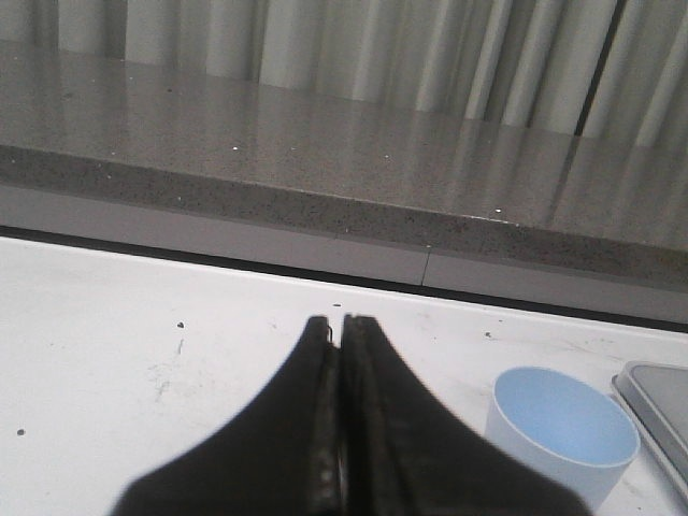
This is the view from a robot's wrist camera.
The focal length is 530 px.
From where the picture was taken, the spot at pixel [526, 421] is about 319 millimetres away.
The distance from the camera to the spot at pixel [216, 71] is 1119 millimetres.
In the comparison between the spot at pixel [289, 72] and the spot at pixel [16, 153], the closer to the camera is the spot at pixel [16, 153].
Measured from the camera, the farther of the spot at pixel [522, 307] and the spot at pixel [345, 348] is the spot at pixel [522, 307].
